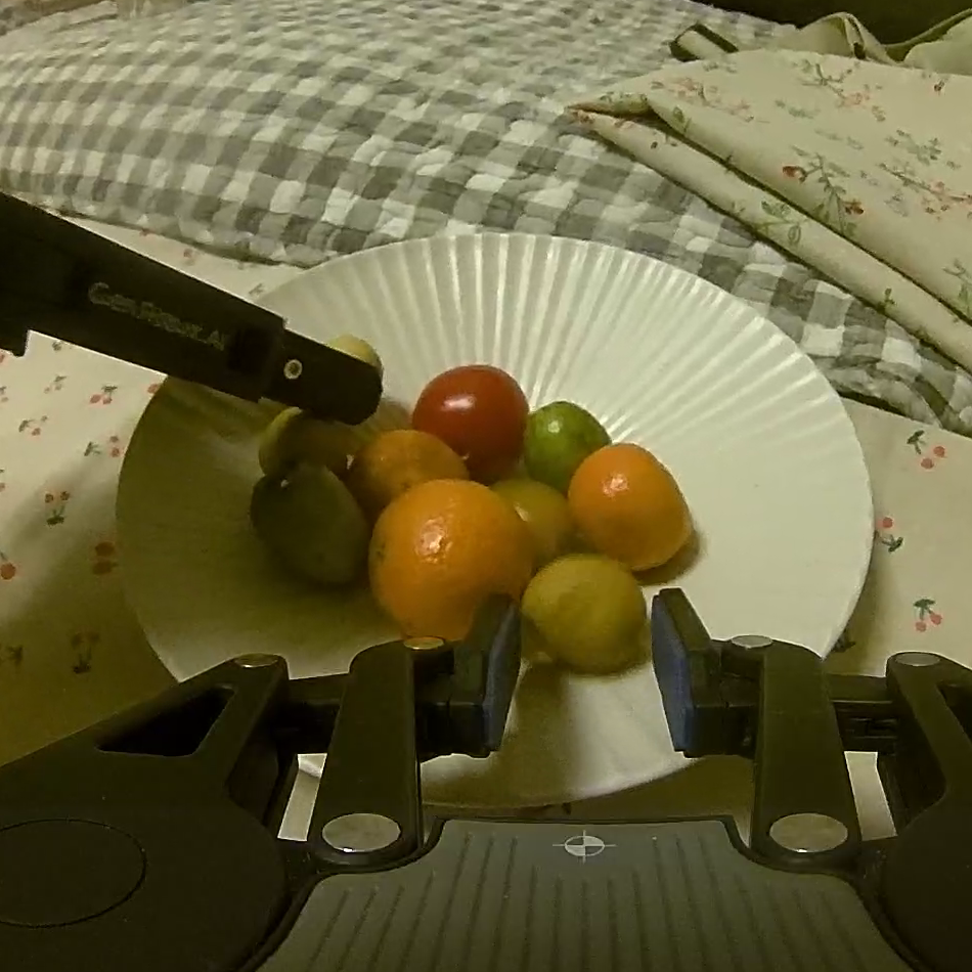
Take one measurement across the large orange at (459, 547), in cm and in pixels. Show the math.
Physical span ≈ 4.0 cm
Endpoints: (382, 607), (515, 504)
Span in pixels = sqrt((515 - 382)^2 + (607 - 504)^2) = 168 px
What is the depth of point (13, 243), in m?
0.093
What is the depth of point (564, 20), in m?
0.530
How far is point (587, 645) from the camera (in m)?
0.166
